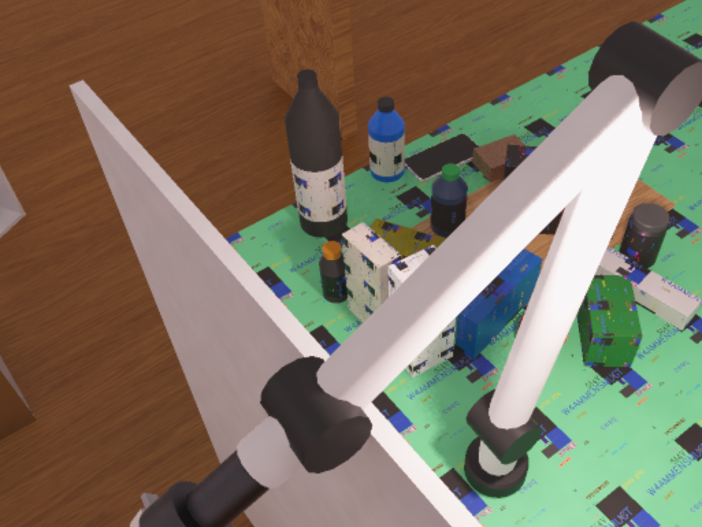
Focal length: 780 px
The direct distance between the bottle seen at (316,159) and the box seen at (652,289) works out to 0.59 metres.
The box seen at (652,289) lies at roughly 1.24 metres from the camera.
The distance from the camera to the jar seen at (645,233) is 1.26 metres.
